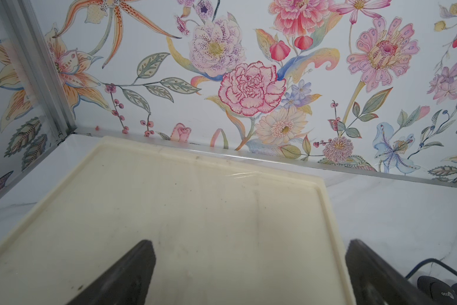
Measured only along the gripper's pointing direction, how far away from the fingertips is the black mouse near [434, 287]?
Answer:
12.9 cm.
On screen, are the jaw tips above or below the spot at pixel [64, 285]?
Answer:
Above.
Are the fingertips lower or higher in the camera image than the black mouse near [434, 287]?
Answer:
Higher.
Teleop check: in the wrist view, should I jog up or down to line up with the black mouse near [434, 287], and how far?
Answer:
26.8 cm down.
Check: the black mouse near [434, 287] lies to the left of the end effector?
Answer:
No.
